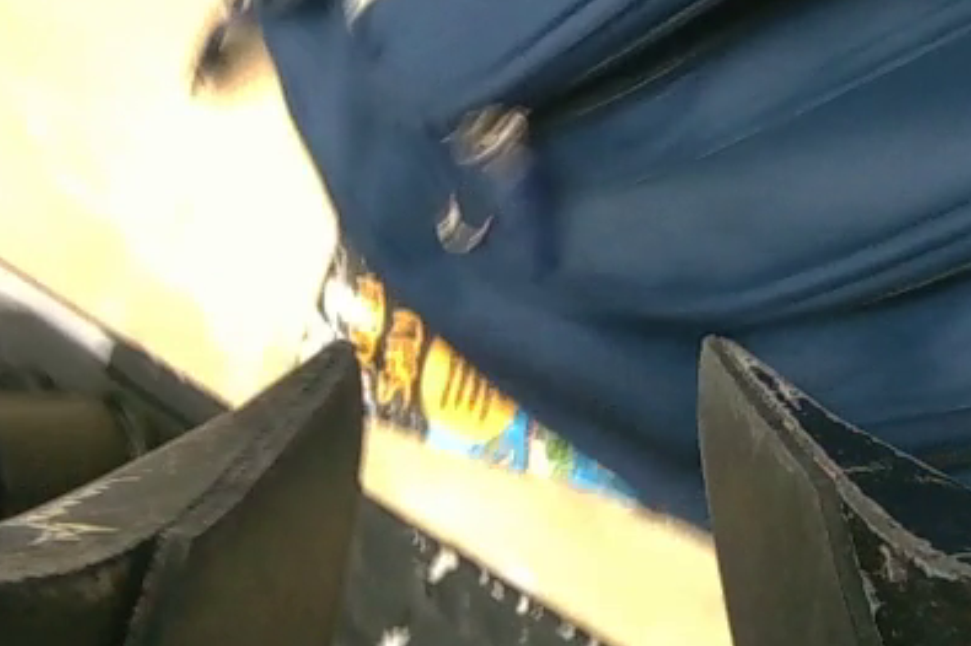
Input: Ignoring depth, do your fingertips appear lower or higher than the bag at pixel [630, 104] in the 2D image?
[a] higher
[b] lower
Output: b
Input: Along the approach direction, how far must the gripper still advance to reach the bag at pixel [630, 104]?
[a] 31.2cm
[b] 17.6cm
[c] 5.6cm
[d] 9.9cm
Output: c
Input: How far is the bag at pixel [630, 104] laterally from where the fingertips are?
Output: 1.9cm to the right
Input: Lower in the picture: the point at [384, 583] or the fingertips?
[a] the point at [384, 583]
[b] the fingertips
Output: a
